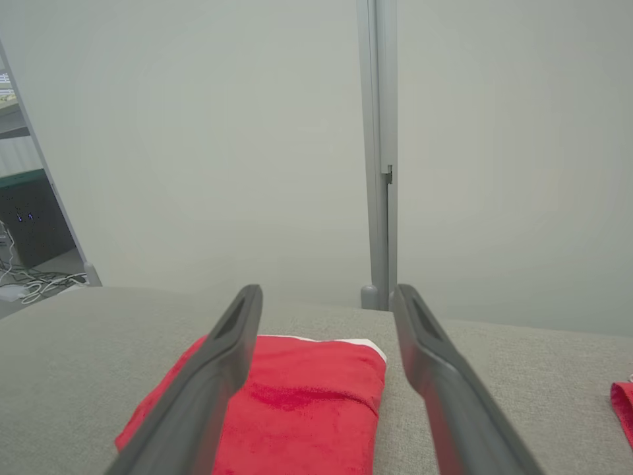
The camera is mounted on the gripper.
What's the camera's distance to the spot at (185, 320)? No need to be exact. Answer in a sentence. Seen from the camera, the spot at (185, 320) lies at a depth of 0.43 m.
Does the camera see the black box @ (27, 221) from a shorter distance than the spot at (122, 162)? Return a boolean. False
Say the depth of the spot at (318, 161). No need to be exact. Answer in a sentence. The distance between the lens and the spot at (318, 161) is 0.69 m.
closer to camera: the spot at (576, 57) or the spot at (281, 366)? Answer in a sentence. Between the spot at (576, 57) and the spot at (281, 366), the lens is nearest to the spot at (281, 366).
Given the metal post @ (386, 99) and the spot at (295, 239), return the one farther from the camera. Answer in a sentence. Between the metal post @ (386, 99) and the spot at (295, 239), the more distant from the lens is the spot at (295, 239).
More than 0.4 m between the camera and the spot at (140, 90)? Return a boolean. True
